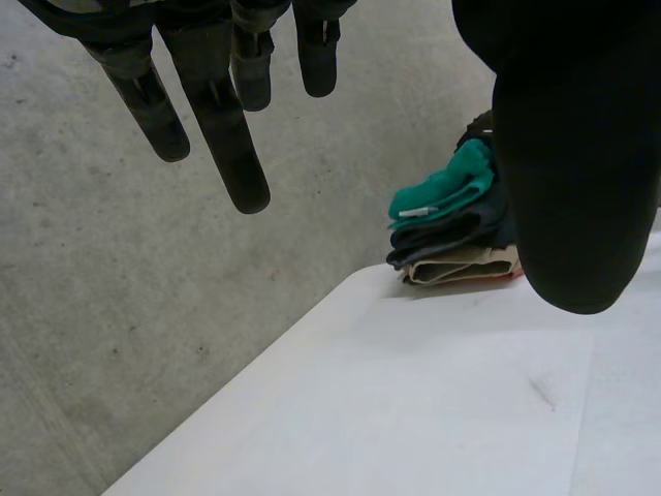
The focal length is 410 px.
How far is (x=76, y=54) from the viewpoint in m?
0.613

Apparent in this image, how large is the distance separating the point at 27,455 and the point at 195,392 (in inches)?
8.83

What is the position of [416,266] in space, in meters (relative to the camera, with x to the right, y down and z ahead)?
(0.131, 0.023, 0.626)

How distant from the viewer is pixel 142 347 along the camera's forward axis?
60.9cm

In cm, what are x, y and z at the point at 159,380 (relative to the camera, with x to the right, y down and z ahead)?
(-26.4, 19.9, 61.9)

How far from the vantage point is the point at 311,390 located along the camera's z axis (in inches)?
21.38

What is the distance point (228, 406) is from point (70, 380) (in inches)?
8.50

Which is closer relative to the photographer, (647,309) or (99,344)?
(647,309)

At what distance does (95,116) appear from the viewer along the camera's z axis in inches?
24.31

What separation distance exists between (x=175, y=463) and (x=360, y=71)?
1.062 m

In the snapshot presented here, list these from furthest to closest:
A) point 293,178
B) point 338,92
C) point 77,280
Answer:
point 338,92 > point 293,178 > point 77,280

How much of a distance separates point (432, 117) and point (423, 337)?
43.71 inches

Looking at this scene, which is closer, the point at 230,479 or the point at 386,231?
the point at 230,479

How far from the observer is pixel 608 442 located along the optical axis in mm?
293

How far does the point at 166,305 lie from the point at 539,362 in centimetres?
53.2

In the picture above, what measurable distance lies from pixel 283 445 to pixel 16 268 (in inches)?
15.99

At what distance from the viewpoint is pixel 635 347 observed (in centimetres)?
36.6

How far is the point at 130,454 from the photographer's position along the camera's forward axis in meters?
0.572

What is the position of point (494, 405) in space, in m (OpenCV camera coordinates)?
(0.150, 0.142, 0.371)

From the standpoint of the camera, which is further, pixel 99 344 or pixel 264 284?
pixel 264 284

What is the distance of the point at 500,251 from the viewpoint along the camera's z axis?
0.546m

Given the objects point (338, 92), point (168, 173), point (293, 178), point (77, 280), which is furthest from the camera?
point (338, 92)

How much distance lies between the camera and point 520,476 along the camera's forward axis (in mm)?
296
